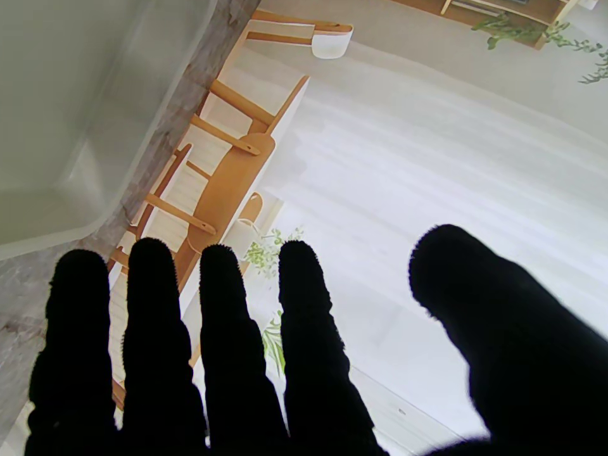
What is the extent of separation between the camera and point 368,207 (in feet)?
1.378

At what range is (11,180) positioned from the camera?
199 mm

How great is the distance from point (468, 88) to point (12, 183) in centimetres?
45.8

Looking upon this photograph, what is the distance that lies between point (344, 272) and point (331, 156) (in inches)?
5.59

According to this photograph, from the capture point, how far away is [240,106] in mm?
461

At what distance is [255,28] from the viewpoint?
47.9 centimetres

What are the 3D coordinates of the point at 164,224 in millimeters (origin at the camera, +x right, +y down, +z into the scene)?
(-189, -5, 451)

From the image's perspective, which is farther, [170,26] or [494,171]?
[494,171]

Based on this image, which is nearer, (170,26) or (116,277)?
(170,26)

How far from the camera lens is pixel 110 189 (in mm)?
260

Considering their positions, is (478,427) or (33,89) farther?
(478,427)

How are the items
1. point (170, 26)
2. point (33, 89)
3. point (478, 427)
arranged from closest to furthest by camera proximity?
point (33, 89) < point (170, 26) < point (478, 427)

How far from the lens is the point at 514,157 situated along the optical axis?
41.1cm

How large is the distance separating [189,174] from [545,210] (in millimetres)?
417

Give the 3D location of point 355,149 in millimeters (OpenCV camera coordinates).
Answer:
(61, -96, 433)

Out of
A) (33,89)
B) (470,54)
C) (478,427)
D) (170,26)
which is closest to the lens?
(33,89)

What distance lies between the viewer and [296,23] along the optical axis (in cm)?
47.3

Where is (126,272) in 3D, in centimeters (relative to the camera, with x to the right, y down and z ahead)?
(-24.8, 6.2, 45.4)

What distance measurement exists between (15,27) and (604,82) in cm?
54.0

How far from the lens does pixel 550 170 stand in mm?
406

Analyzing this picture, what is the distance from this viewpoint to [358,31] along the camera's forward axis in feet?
1.500

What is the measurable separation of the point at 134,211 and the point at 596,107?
552 mm
